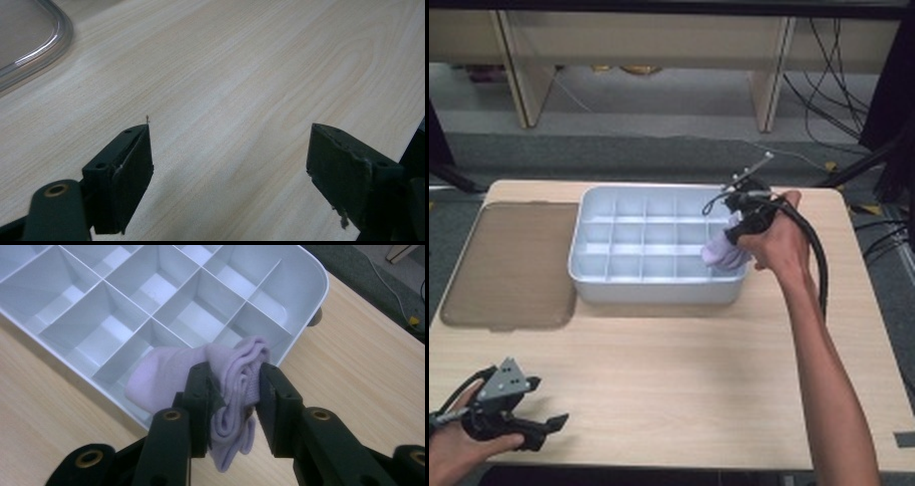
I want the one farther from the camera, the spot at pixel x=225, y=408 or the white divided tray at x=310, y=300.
The white divided tray at x=310, y=300
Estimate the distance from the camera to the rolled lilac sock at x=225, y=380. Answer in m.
0.092 metres
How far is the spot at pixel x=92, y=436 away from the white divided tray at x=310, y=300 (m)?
0.282 metres
